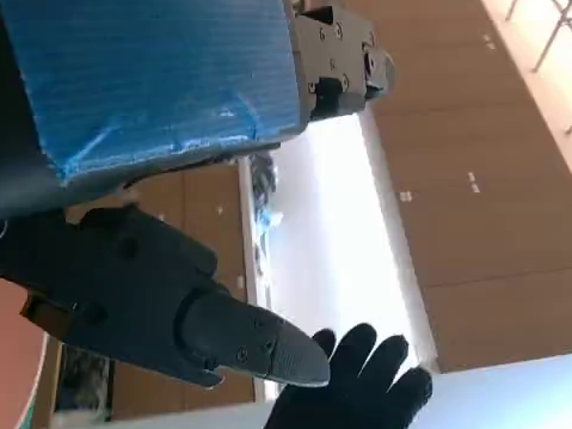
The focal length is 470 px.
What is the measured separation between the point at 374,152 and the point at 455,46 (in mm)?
906

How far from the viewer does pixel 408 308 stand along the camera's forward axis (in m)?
2.110

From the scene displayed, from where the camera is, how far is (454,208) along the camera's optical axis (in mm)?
2252

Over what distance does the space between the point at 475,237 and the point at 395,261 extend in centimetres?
39.2

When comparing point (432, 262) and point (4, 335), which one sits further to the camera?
point (432, 262)

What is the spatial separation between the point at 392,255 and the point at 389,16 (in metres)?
1.628

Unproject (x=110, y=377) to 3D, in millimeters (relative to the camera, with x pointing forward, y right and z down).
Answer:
(1909, -711, 661)

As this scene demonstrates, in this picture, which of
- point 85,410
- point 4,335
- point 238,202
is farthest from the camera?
point 238,202

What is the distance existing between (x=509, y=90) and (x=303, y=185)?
1.286 metres

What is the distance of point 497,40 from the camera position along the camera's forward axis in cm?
281.3

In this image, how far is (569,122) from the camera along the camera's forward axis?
9.243 feet

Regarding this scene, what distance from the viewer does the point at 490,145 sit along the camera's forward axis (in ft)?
7.953

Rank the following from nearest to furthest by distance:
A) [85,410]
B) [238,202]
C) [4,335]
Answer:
[4,335] → [85,410] → [238,202]

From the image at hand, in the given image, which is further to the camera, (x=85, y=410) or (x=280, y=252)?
(x=280, y=252)

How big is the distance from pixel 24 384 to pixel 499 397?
102.2cm

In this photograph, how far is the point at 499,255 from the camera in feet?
6.882

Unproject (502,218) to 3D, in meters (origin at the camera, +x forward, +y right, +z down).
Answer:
(2.197, 1.043, 0.017)

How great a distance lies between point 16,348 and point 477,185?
2306mm

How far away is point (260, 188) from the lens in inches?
103.04

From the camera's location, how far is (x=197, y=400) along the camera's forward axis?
186.7cm

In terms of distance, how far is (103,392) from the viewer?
182.7 centimetres

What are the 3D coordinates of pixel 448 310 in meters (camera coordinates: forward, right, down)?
(1.989, 0.709, 0.417)

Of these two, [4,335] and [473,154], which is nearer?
[4,335]
